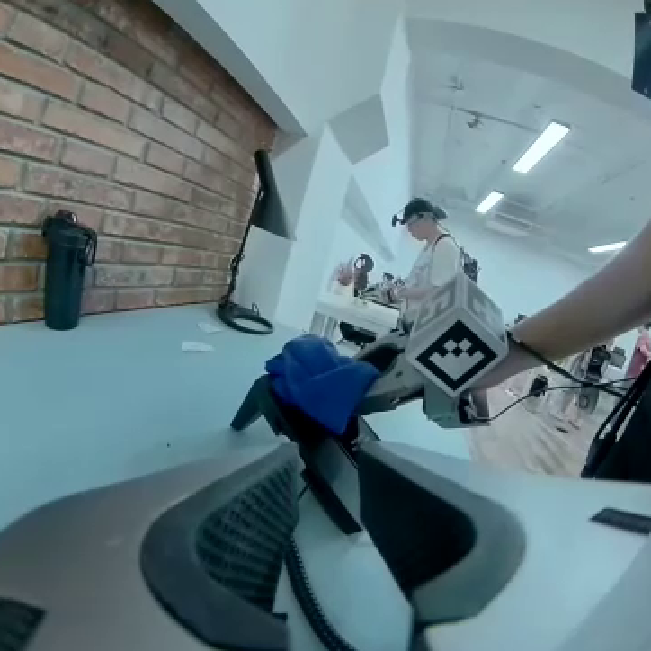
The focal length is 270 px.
(1) Measure the width of the blue cloth located at 319,382 from the image. Use cm. Digits only.
Solution: 10.6
(2) Give the depth of the blue cloth located at 319,382 relative to the camera. Use cm. Digits only.
Solution: 29.3
